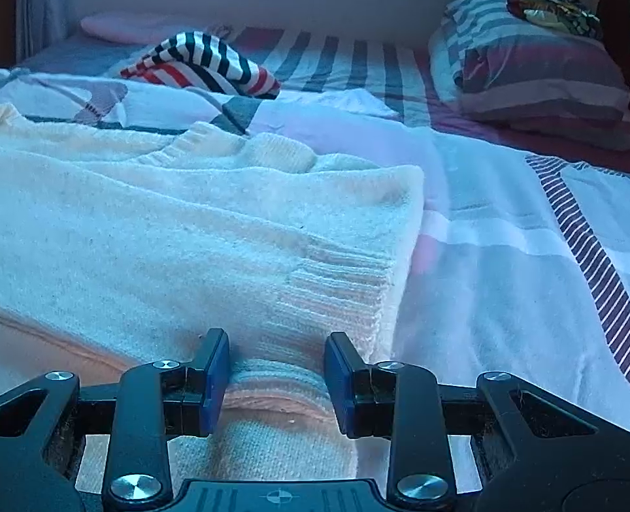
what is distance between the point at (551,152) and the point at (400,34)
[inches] 34.3
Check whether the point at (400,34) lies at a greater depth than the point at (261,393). Yes.
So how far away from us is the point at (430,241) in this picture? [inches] 9.1
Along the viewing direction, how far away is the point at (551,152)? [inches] 40.0
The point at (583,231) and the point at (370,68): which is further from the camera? point at (370,68)
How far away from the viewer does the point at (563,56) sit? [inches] 39.1
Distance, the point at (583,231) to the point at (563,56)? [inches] 38.2
